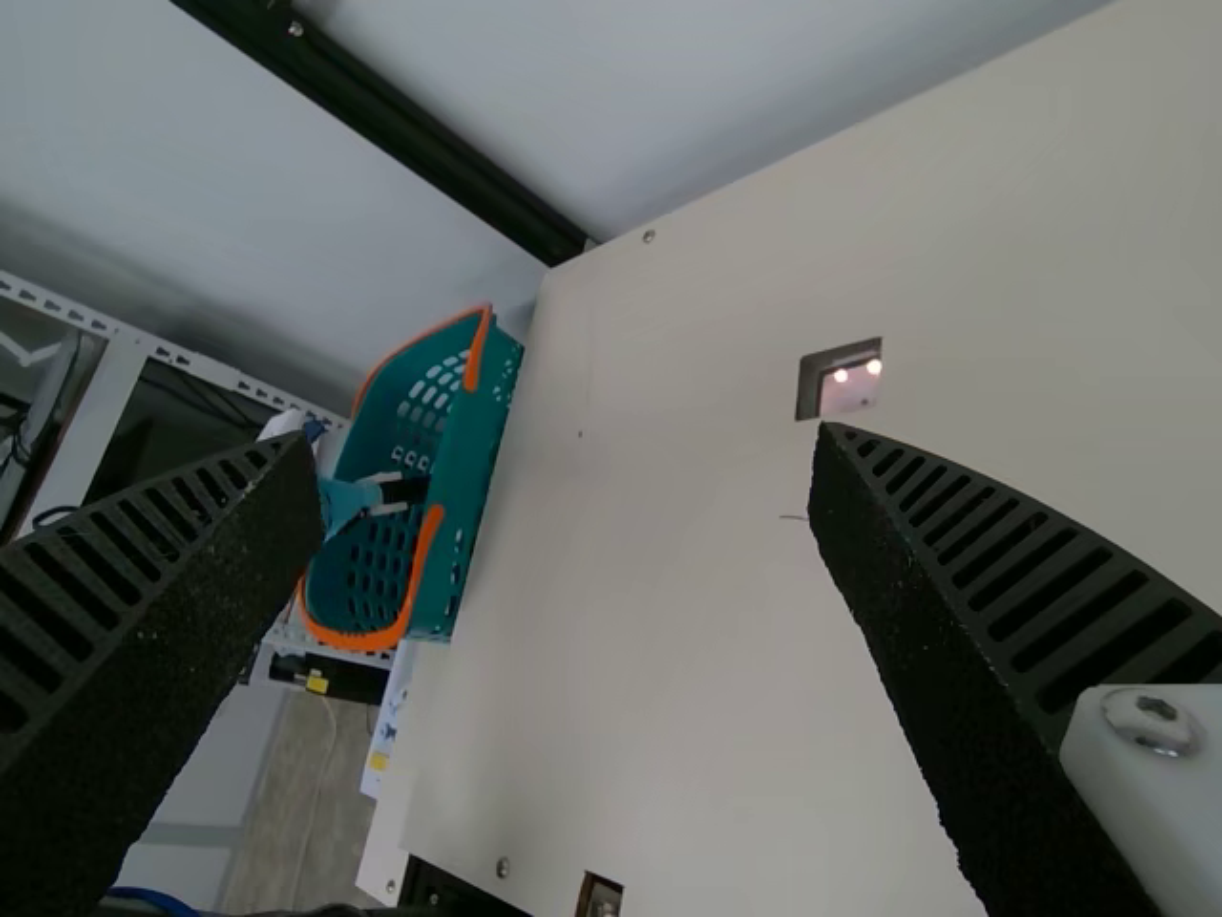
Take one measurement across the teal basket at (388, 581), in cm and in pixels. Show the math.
True span ≈ 38.2 cm
Opposite edges: (367, 649), (449, 323)
Span in the image = √((449 − 367)² + (649 − 323)²) = 336 px
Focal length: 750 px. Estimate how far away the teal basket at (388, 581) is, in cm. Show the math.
Depth = focal length × true span ÷ span in the image = 750 × 38.2 ÷ 336 = 85.3 cm
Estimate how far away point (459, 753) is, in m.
0.65
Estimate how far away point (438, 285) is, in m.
1.02
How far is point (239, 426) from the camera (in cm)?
132.3
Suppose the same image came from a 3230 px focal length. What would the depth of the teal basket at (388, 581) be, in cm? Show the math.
Depth = focal length × true span ÷ span in the image = 3230 × 38.2 ÷ 336 = 367.2 cm
